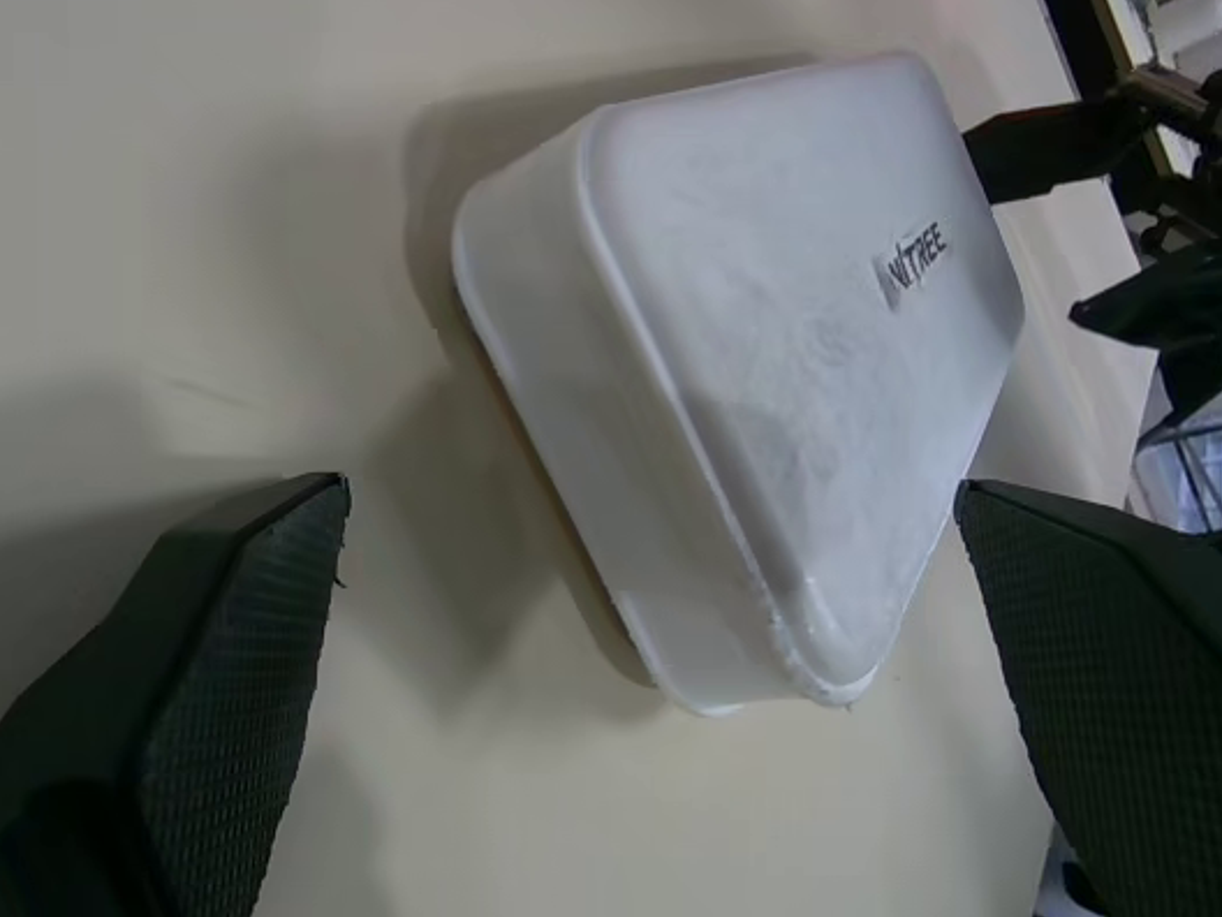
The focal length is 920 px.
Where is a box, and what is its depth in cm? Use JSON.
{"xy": [748, 348], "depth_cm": 11.2}
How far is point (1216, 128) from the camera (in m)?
0.25
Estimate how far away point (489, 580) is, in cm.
12.2
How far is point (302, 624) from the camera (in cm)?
8.5
